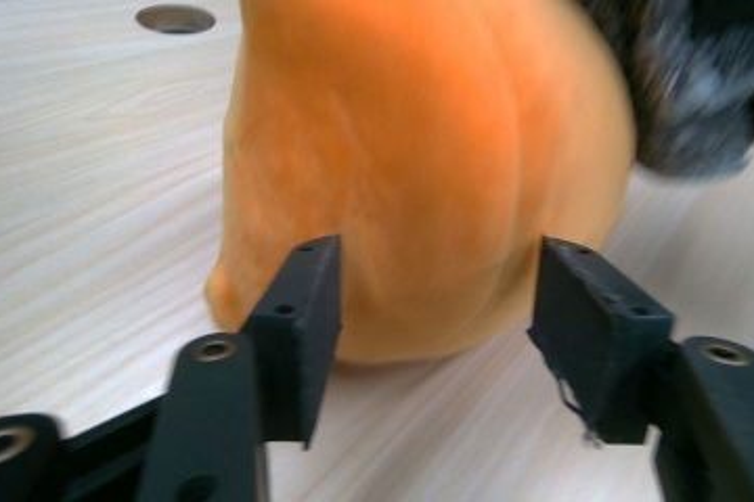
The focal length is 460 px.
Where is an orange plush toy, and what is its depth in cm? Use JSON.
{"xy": [428, 132], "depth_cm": 10.9}
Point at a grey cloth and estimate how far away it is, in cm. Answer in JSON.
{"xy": [704, 49], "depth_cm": 12.2}
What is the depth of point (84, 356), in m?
0.141
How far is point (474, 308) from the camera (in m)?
0.120
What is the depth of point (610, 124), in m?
0.132
